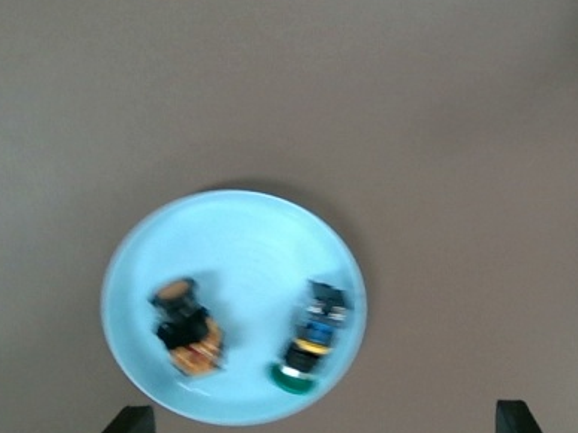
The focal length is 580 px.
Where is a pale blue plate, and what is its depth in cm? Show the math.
Location: (252, 247)
Endpoints: (102, 308), (365, 308)
Size in the image = 365 − 102 = 263 px
Real size ≈ 18.7 cm
Depth = focal length × real size ÷ size in the image = 580 × 18.7 ÷ 263 = 41.2 cm
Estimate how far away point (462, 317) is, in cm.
46.5
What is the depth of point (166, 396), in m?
0.432
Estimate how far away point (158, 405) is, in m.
0.451
